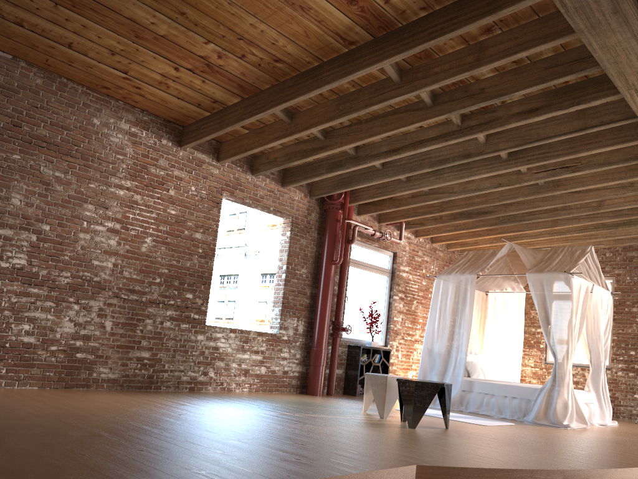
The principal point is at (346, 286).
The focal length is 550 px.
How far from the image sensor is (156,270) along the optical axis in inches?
269

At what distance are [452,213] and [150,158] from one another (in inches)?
205

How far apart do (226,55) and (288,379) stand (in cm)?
479

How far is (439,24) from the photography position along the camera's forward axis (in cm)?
449

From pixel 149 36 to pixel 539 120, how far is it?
168 inches

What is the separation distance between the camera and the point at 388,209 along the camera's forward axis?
9.19 m

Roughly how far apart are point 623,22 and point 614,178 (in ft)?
13.2

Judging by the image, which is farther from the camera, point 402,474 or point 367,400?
point 367,400

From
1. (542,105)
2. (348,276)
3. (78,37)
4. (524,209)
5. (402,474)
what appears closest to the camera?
(402,474)

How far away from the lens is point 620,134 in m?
6.26

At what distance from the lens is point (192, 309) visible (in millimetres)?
7201

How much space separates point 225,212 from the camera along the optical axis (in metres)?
28.6

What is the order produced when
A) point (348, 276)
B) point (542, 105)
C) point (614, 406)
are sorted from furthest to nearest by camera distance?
1. point (614, 406)
2. point (348, 276)
3. point (542, 105)

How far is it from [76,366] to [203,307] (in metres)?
1.74

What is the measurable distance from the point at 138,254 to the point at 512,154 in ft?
16.0

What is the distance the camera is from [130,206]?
6588 mm

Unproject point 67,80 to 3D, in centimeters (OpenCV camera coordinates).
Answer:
(-308, -228, 606)

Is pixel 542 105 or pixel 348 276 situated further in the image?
pixel 348 276

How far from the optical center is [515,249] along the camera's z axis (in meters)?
8.38

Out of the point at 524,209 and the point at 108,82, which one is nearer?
the point at 108,82

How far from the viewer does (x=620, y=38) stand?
394cm

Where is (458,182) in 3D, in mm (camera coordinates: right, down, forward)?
(1573, -1467, 7714)

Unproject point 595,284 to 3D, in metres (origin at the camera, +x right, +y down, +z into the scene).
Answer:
(3.78, -0.04, 8.34)
